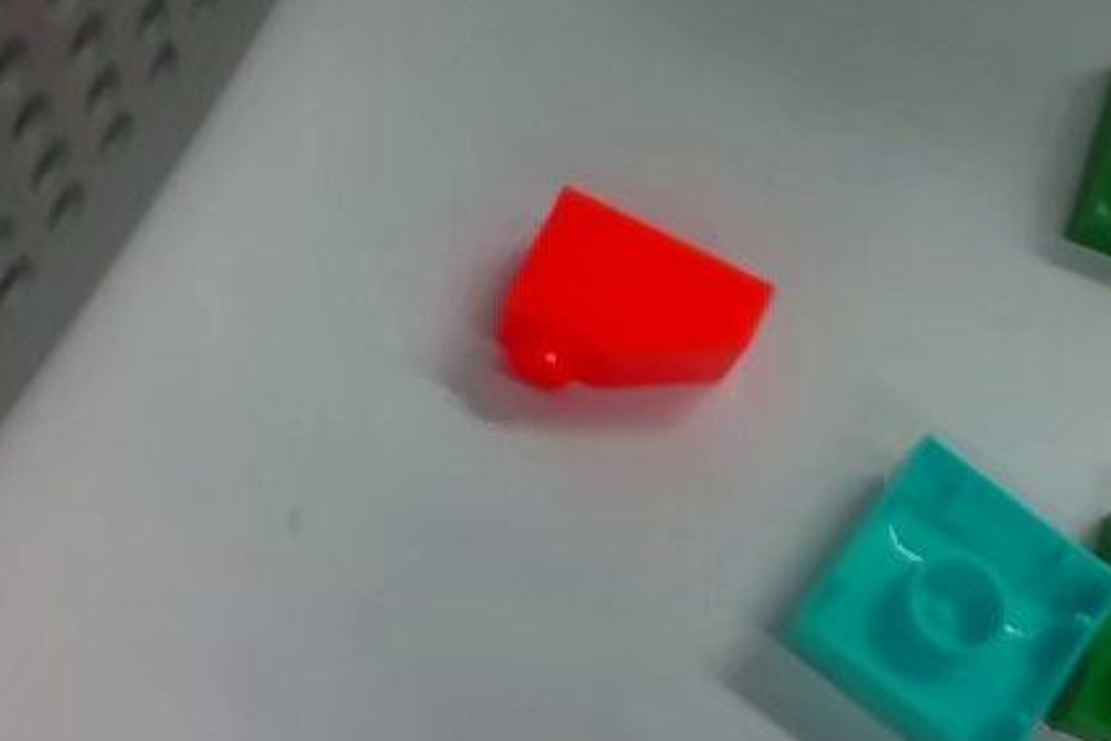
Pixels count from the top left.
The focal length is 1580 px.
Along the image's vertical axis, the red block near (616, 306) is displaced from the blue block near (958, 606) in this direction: up.
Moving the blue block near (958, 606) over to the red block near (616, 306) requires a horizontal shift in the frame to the left.
